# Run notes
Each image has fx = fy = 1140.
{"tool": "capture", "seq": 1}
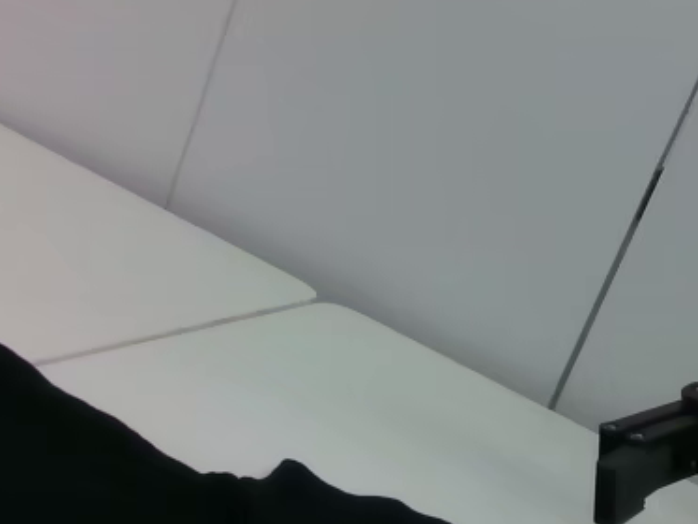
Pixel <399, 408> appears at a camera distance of 76.0 cm.
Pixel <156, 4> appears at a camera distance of 101.3 cm.
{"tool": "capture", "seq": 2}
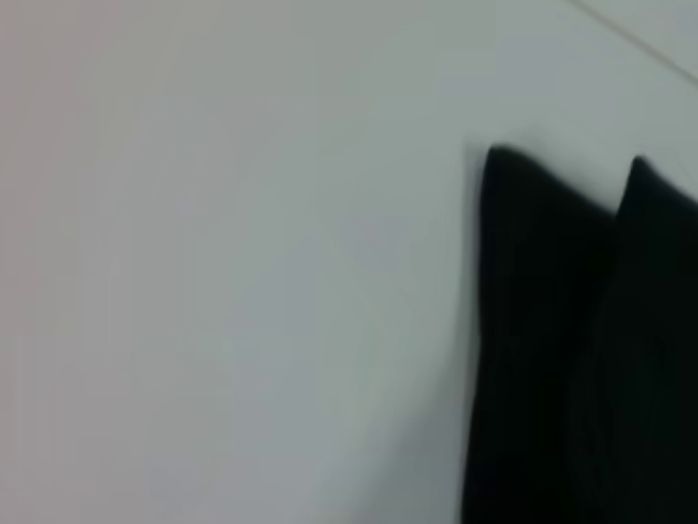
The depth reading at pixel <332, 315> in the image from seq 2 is 23.7 cm.
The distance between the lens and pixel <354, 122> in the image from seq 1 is 95.7 cm.
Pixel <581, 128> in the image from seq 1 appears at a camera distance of 88.6 cm.
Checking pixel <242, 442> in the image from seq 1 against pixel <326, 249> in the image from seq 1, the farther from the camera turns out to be pixel <326, 249> in the image from seq 1.
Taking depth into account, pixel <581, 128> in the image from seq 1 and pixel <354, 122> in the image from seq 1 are 19.0 cm apart.
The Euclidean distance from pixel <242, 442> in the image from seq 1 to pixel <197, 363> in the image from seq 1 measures 9.9 cm.
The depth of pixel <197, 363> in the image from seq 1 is 70.6 cm.
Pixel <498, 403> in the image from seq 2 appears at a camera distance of 25.3 cm.
